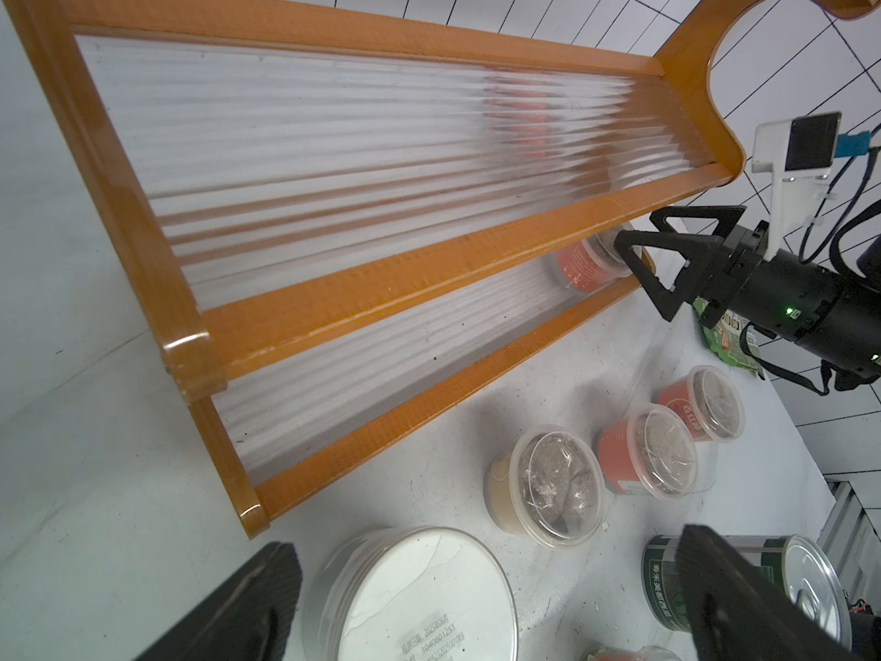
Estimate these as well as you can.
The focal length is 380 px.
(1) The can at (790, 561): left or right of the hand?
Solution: right
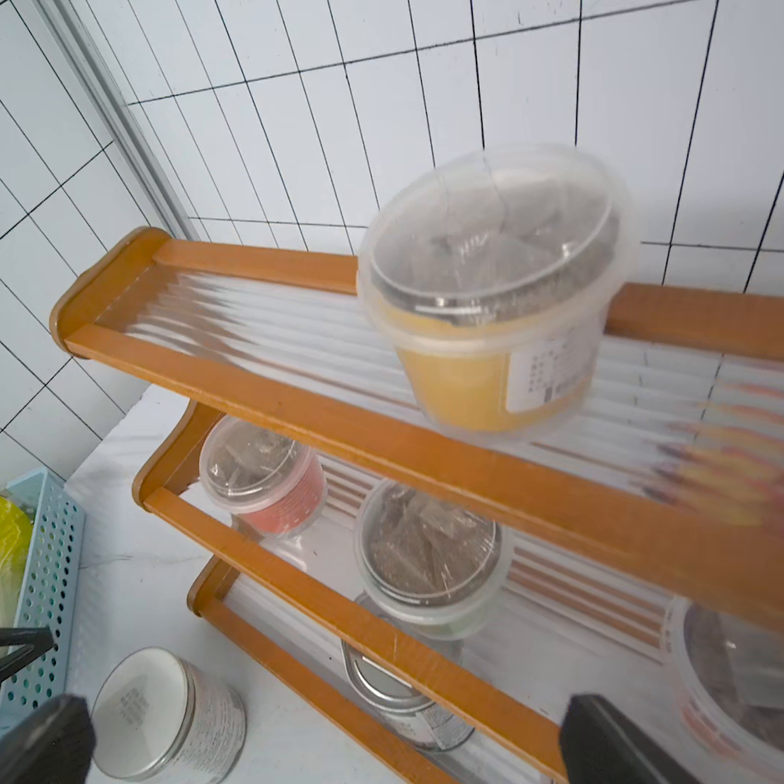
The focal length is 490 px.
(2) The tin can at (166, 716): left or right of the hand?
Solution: left
